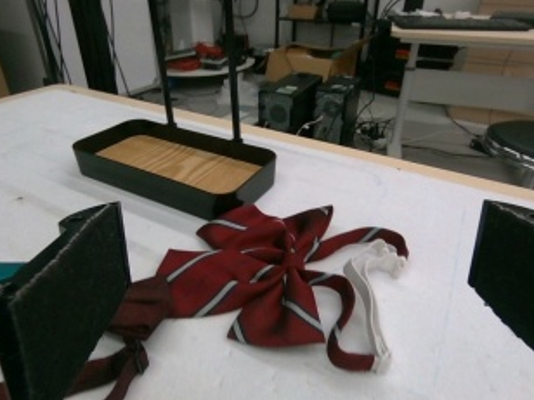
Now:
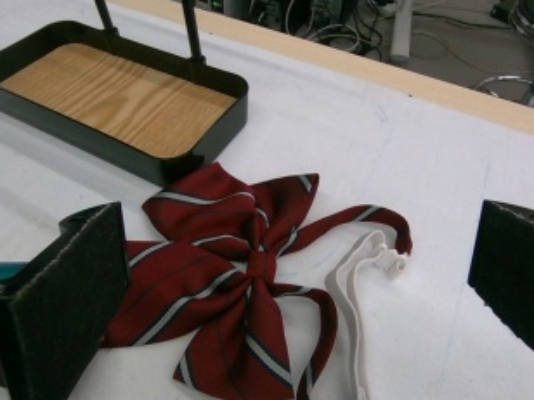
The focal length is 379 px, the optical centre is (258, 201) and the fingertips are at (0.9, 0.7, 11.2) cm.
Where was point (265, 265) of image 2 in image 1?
[296, 261]
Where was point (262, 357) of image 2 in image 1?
[299, 313]
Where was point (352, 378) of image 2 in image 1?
[370, 332]
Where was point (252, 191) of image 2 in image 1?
[281, 220]
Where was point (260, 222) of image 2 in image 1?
[290, 238]
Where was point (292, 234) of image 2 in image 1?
[315, 243]
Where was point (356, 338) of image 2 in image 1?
[370, 304]
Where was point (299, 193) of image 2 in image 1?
[318, 216]
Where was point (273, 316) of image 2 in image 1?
[305, 289]
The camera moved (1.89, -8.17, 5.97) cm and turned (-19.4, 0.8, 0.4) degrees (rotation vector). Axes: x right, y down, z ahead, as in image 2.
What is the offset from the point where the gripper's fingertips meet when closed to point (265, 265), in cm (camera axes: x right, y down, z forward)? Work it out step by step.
Match in image 1: (296, 261)
Lens distortion: small
Without the rotation = (296, 261) rotated by (19.4, -0.8, -0.4) degrees = (291, 131)
Shift in y = 131 − 265 = -134 px
Pixels from centre = 131 − 201 = -70 px
Depth = (focal length × move down − pixels from centre × move ahead) ÷ shift = (379 × (-8.17) − (-70) × 5.97) ÷ (-134) = (-3096.43 − (-417.9)) ÷ (-134) = -2678.53 ÷ (-134) = 20.0 cm
Right of the camera = (x − centre x) × depth ÷ focal length = (265 − 258) × 20.0 ÷ 379 = 0.4 cm
Down from the camera = (y − centre y) × depth ÷ focal length = (265 − 201) × 20.0 ÷ 379 = 3.4 cm
Offset = (right, down, depth) − fingertips = (0.4, 3.4, 20.0) − (0.9, 0.7, 11.2) = (-0.5, 2.7, 8.8) cm
Would the fingertips close on that exact spot? no
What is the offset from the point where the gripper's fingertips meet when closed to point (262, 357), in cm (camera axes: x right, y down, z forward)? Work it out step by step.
Match in image 1: (299, 313)
Lens distortion: small
Without the rotation = (299, 313) rotated by (19.4, -0.8, -0.4) degrees = (292, 181)
Shift in y = 181 − 357 = -176 px
Pixels from centre = 181 − 201 = -20 px
Depth = (focal length × move down − pixels from centre × move ahead) ÷ shift = (379 × (-8.17) − (-20) × 5.97) ÷ (-176) = (-3096.43 − (-119.4)) ÷ (-176) = -2977.03 ÷ (-176) = 16.9 cm
Right of the camera = (x − centre x) × depth ÷ focal length = (262 − 258) × 16.9 ÷ 379 = 0.2 cm
Down from the camera = (y − centre y) × depth ÷ focal length = (357 − 201) × 16.9 ÷ 379 = 7.0 cm
Offset = (right, down, depth) − fingertips = (0.2, 7.0, 16.9) − (0.9, 0.7, 11.2) = (-0.7, 6.3, 5.7) cm
Would the fingertips close on that exact spot? no
